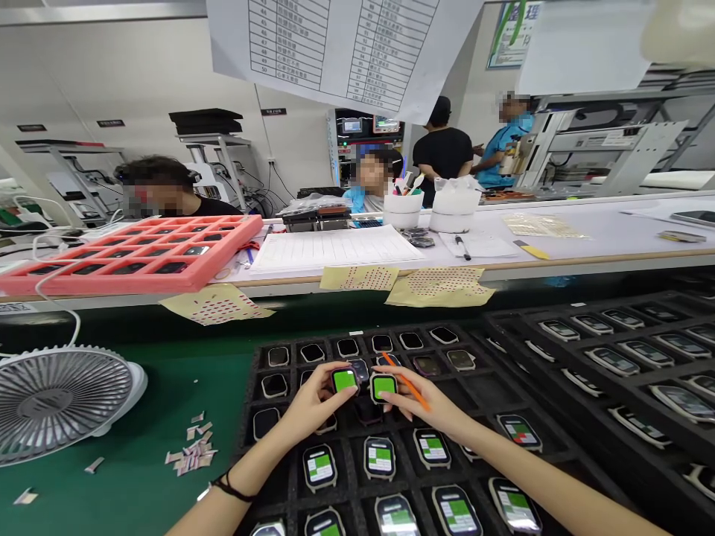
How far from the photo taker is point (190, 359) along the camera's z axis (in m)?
0.489

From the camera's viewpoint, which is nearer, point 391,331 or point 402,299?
point 402,299

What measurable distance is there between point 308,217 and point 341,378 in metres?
0.443

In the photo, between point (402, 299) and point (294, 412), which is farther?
point (402, 299)

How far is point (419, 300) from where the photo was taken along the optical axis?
1.482ft

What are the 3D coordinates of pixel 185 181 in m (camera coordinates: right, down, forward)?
(-0.746, -0.496, 0.965)

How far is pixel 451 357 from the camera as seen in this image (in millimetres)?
459

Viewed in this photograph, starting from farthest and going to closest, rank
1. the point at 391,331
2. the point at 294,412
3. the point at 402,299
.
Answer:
the point at 391,331
the point at 402,299
the point at 294,412

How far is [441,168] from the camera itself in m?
1.850

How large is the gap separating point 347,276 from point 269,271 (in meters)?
0.130

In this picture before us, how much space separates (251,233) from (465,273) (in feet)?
1.493

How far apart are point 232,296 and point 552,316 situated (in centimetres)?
58.0

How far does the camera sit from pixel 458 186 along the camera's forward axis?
19.43 inches

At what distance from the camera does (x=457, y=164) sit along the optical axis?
1865 mm

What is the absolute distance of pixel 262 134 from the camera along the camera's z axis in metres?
2.712

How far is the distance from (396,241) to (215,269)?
34.5cm

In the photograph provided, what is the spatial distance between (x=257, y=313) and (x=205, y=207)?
1009 millimetres

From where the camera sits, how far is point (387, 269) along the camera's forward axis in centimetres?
38.4

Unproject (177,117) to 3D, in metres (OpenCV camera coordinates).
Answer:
(-1.324, -1.471, 1.636)

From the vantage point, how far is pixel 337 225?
2.209 ft

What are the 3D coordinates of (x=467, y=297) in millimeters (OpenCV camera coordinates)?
(200, 74, 456)

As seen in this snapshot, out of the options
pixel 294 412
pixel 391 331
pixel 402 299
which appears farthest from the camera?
pixel 391 331
